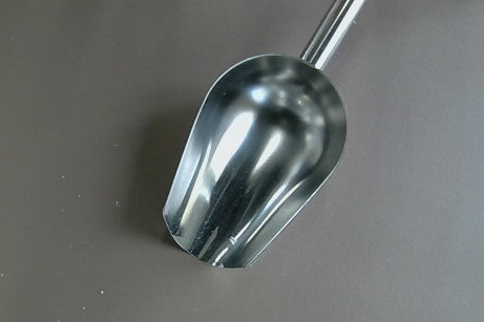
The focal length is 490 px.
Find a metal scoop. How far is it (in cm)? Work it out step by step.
Pixel: (268, 135)
Edge pixels: (218, 77), (345, 126)
Apparent span = √((345 − 218)² + (126 − 77)²) = 136 px
True span ≈ 9.0 cm
Depth = focal length × true span / apparent span = 490 × 9.0 / 136 = 32.4 cm
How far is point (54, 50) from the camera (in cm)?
36.4
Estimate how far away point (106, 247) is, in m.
0.345
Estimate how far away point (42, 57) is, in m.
0.363
